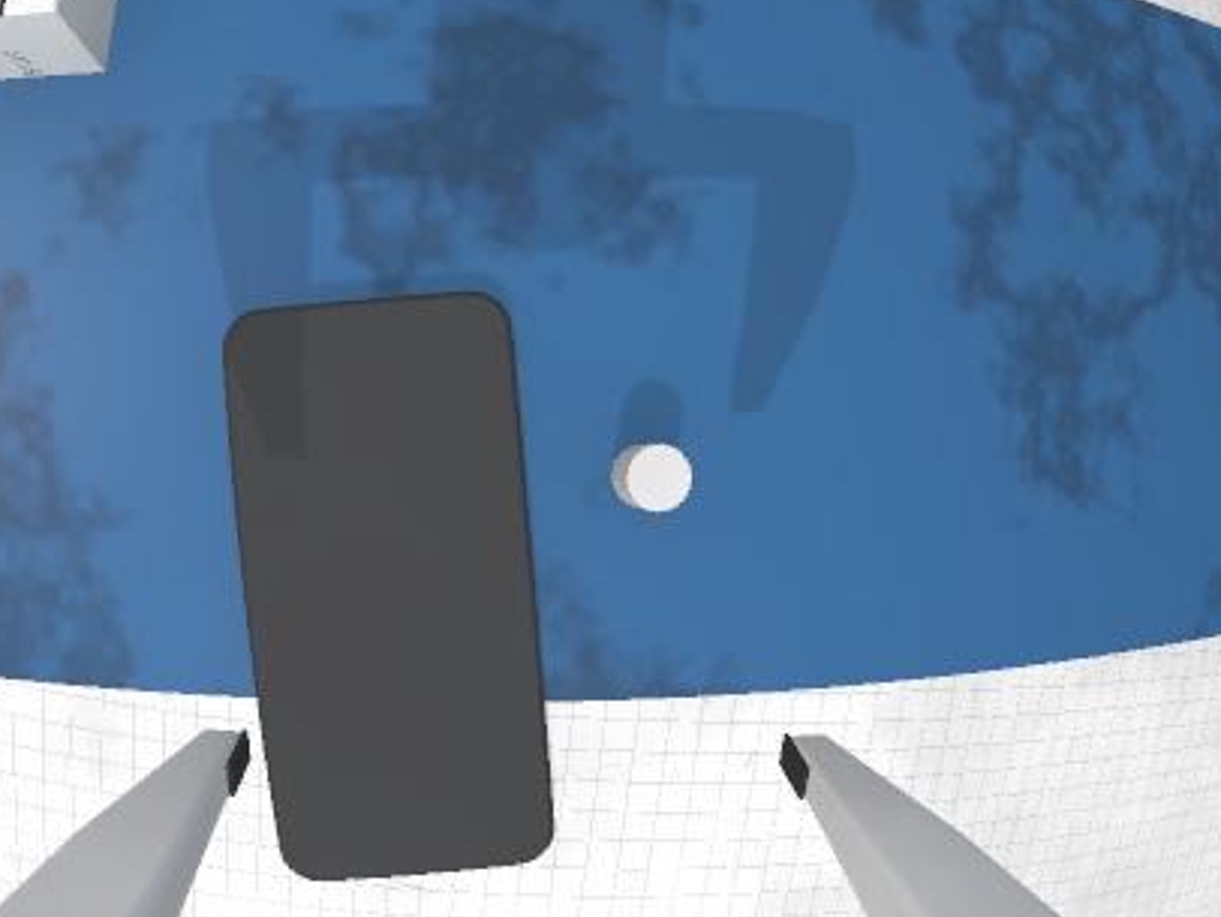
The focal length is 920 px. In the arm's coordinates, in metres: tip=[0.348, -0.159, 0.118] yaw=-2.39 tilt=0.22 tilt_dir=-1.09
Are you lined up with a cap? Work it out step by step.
Cap: pixel (651, 476)
Where the gripper would land: (492, 674)
Gap right in the image ≈ 0.039 m
Gap up in the image ≈ 0.054 m
Image right, in the arm's axes = (cos(yaw), sin(yaw)) = (cos(-2.39), sin(-2.39)) = (-0.731, -0.683)
Image up, in the arm's axes = (-sin(yaw), cos(yaw)) = (0.683, -0.731)
Move = gap right × image right + gap up × image up = 0.039 × (-0.731, -0.683) + 0.054 × (0.683, -0.731) = (0.008, -0.066) m
Target = tip + move = (0.348, -0.159) + (0.008, -0.066) = (0.356, -0.225) m
Length of the move = √(0.008² + (-0.066)²) = 0.066 m
Lined up (within 0.02 m)? 0.066 ≥ 0.02, so no
